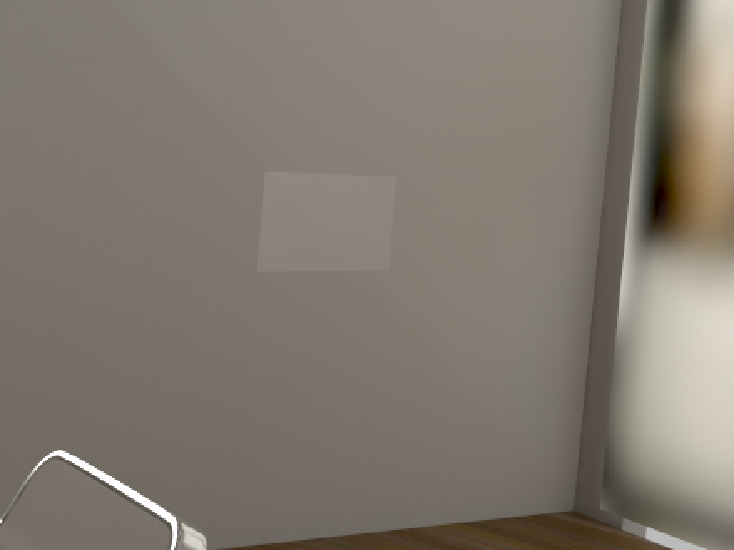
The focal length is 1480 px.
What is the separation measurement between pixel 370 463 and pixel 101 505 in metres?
3.09

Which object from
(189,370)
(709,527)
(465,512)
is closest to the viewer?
(189,370)

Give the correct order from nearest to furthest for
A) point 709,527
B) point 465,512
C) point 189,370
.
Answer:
point 189,370 → point 709,527 → point 465,512

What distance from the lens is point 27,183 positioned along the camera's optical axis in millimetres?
4063

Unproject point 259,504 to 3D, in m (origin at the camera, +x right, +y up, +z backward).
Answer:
(-0.31, -0.68, -4.59)

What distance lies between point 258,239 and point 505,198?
0.93 metres

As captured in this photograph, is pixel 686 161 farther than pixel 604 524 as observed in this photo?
No

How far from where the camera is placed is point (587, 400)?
523 cm

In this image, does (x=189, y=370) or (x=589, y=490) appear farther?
(x=589, y=490)

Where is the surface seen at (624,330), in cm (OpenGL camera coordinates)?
(88, -19, -504)

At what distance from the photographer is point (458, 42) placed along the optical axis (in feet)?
15.6

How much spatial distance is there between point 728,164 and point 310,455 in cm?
159

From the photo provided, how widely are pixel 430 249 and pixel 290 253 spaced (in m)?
0.51

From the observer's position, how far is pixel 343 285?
464 centimetres

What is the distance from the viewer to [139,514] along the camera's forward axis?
1664mm

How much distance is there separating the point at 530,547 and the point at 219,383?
3.74ft

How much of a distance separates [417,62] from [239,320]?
38.6 inches

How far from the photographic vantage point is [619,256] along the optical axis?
510cm

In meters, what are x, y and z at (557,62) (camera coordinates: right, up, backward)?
(0.65, 0.72, -4.98)

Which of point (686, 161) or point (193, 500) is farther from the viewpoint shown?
point (686, 161)

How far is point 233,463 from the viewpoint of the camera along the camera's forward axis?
4.52 metres

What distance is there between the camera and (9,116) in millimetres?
4012

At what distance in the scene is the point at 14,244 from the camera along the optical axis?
13.4ft
